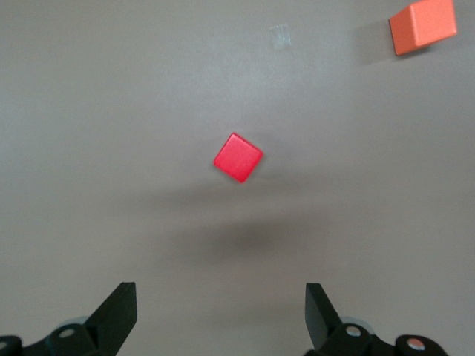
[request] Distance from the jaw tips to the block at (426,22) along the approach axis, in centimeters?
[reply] 20.1 centimeters
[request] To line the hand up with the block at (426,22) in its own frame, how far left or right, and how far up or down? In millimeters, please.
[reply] right 235 millimeters; up 237 millimeters
